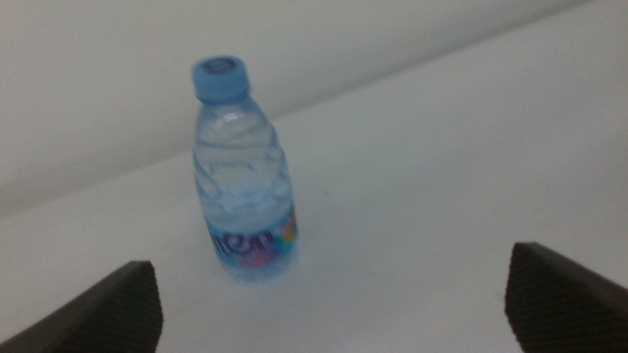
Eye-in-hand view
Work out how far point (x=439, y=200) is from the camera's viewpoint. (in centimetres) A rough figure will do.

About 41 cm.

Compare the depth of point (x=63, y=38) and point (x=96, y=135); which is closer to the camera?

Point (x=63, y=38).

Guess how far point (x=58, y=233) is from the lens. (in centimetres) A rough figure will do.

About 42 cm.

